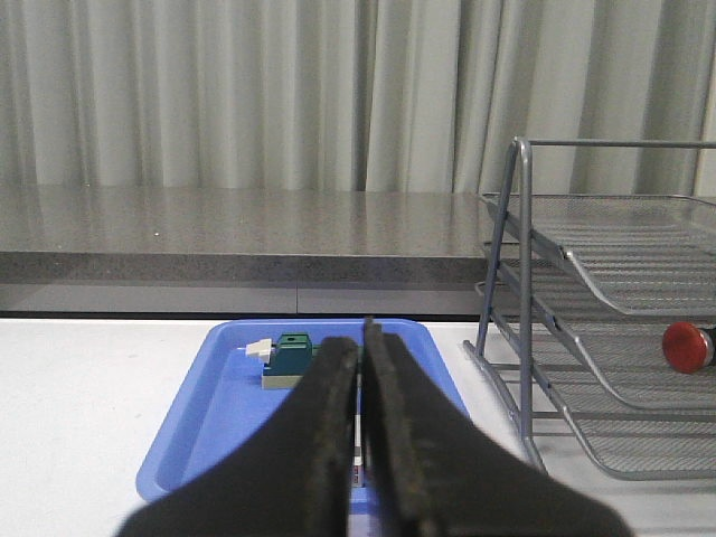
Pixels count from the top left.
[request] depth from camera for the point at (x=538, y=173)
(in cm)
[reply] 128.6 cm
[request] depth from camera for the point at (x=152, y=393)
(in cm)
[reply] 56.0 cm
[request] depth from camera for the point at (x=250, y=73)
(in cm)
[reply] 115.3 cm
[request] depth from camera for the point at (x=614, y=100)
(in cm)
[reply] 120.0 cm
[request] depth from camera for the point at (x=229, y=180)
(in cm)
[reply] 118.3 cm
[request] depth from camera for the point at (x=442, y=35)
(in cm)
[reply] 113.9 cm
[request] What's the distance from my viewpoint to the point at (x=633, y=278) in cm?
[reply] 52.0 cm
